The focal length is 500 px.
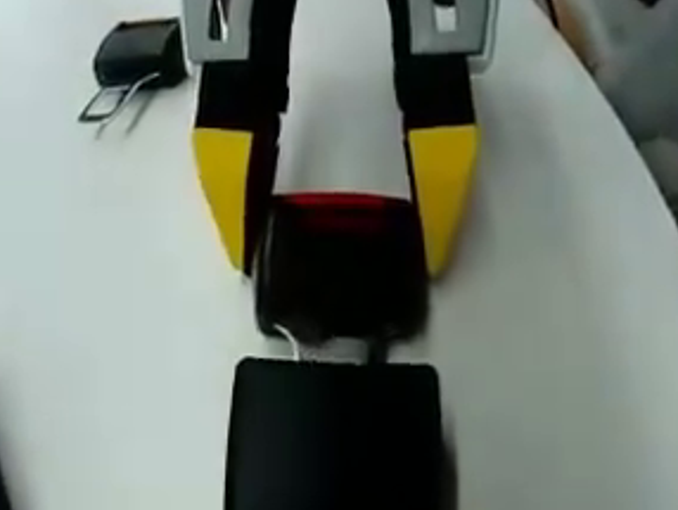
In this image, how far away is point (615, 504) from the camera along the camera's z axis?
11.9 cm

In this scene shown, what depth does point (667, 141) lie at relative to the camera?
23.1 centimetres

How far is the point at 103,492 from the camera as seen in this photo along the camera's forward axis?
0.120 metres

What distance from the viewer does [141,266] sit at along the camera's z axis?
16.8cm

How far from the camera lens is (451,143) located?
0.143 meters

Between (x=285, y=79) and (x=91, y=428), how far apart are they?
0.131m

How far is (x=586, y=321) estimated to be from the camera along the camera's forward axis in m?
0.157

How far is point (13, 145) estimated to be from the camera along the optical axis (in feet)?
0.714

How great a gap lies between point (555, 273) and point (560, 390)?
0.045m

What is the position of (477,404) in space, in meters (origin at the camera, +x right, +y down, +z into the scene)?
(0.041, 0.043, 0.139)

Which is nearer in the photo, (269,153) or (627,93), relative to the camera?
(269,153)

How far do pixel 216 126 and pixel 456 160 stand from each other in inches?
2.89

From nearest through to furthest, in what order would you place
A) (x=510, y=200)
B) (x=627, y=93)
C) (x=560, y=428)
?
(x=560, y=428) → (x=510, y=200) → (x=627, y=93)

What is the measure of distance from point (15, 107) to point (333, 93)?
18.4 cm

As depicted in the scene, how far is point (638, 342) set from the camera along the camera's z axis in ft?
0.499

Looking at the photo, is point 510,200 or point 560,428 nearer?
point 560,428

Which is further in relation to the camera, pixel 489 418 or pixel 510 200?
pixel 510 200

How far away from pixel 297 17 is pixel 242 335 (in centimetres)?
21.8

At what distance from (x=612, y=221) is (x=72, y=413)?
0.696ft

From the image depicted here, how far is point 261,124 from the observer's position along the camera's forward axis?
0.511ft

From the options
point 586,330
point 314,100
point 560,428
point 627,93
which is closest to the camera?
point 560,428

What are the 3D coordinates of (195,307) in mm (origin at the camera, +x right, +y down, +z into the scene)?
(-47, 16, 158)

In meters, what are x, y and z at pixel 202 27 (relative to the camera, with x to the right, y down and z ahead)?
(-0.042, -0.074, 0.146)
